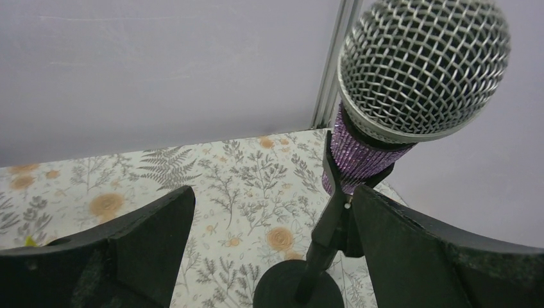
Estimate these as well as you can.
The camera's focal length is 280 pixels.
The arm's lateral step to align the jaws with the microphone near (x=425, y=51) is 4.2 centimeters to the right.
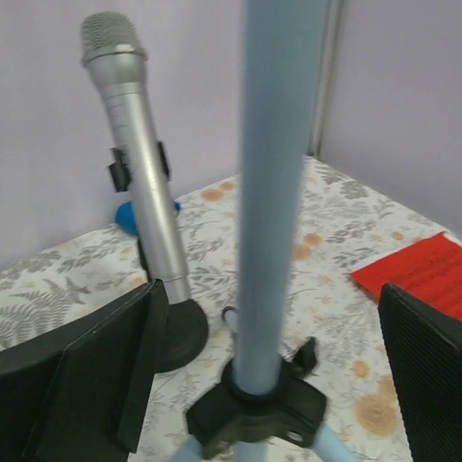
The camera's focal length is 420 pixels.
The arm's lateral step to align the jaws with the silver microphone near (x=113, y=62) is 12.1 centimeters to the left.
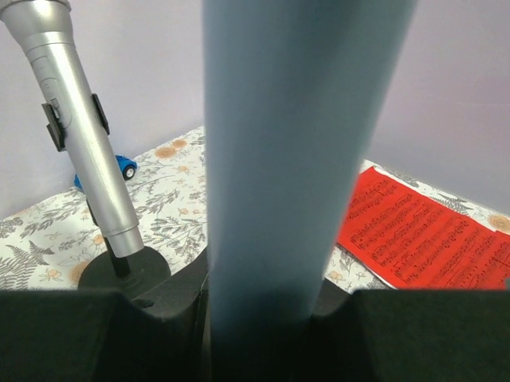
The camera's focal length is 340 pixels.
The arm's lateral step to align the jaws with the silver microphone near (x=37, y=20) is 15.4 centimeters to the left.
